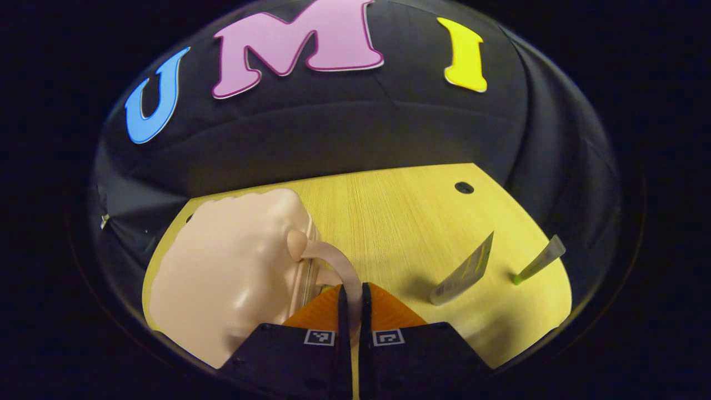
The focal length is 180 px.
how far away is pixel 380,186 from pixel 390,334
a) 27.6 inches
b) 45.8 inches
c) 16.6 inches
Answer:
c)
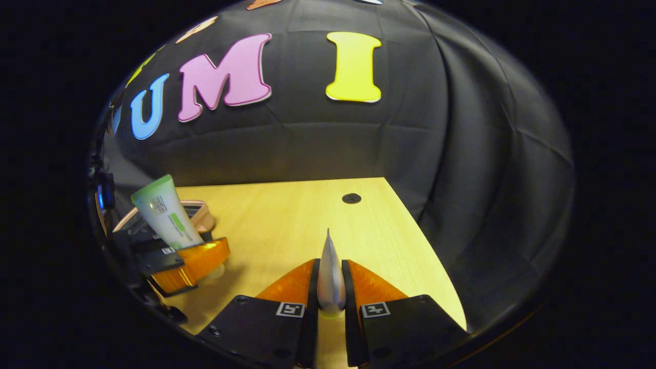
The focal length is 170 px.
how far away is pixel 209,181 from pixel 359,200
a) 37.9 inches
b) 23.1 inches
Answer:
b)
